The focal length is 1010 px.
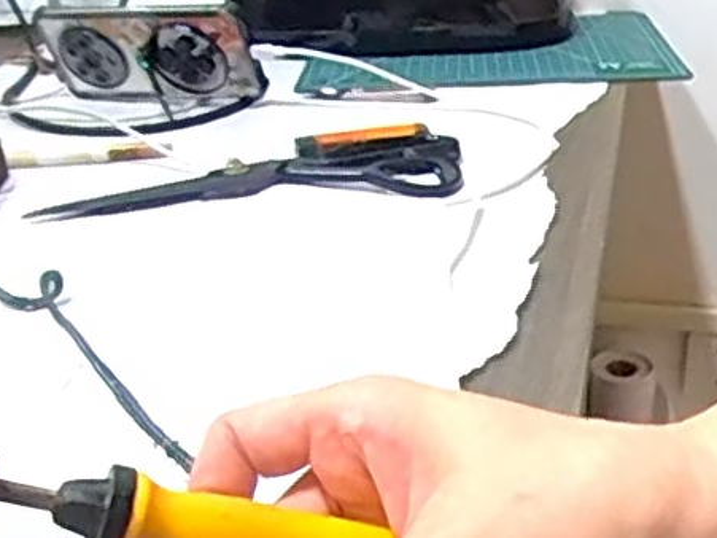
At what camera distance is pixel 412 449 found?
23.8 cm

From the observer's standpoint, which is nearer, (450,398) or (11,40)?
(450,398)

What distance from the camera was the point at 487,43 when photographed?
84.1cm

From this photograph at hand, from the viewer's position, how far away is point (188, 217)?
58.4 cm

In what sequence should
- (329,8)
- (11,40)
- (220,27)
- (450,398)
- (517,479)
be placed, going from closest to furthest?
1. (517,479)
2. (450,398)
3. (220,27)
4. (329,8)
5. (11,40)

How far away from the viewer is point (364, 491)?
25.1 cm

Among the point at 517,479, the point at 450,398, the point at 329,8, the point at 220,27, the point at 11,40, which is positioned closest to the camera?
the point at 517,479

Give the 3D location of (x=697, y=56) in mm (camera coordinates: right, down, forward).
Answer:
(328, -205, 973)

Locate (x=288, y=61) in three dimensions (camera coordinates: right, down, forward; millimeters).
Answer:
(-51, -151, 740)

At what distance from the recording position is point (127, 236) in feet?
1.910

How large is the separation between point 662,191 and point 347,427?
0.829m

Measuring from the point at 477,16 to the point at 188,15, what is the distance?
269mm

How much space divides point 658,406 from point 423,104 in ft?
1.647

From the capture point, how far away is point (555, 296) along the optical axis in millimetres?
449

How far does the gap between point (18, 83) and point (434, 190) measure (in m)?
0.427

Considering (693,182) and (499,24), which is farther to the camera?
(693,182)

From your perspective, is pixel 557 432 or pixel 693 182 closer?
pixel 557 432

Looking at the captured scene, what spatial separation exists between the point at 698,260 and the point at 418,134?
20.33 inches

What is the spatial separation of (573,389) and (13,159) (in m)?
0.392

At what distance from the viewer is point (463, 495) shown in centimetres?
22.6

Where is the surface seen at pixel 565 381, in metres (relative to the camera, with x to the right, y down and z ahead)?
(0.079, 0.043, 0.388)

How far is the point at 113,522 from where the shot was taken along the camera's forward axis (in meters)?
0.227

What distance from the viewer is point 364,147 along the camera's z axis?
2.010 feet
